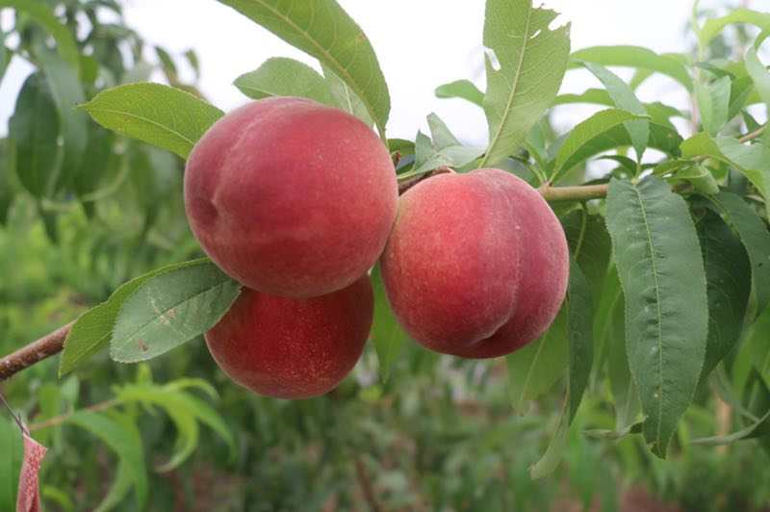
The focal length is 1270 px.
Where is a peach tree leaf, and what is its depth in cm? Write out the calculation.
Location: (660, 300)
Edge pixels: (649, 177), (664, 456)
Size in the image = √((664 - 649)² + (456 - 177)²) = 279 px
Real size ≈ 10.5 cm
Distance = focal length · real size / size in the image = 1270 · 10.5 / 279 = 47.8 cm
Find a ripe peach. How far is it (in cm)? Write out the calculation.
Location: (291, 195)
Edge pixels: (187, 166), (391, 226)
Size in the image = √((391 - 187)² + (226 - 166)²) = 213 px
Real size ≈ 7.3 cm
Distance = focal length · real size / size in the image = 1270 · 7.3 / 213 = 43.5 cm
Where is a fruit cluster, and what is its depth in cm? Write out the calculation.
Location: (335, 233)
Edge pixels: (188, 213), (563, 288)
Size in the image = √((563 - 188)² + (288 - 213)²) = 382 px
Real size ≈ 13.6 cm
Distance = focal length · real size / size in the image = 1270 · 13.6 / 382 = 45.2 cm
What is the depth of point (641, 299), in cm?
47.7
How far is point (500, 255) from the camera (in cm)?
45.2
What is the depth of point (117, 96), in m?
0.480
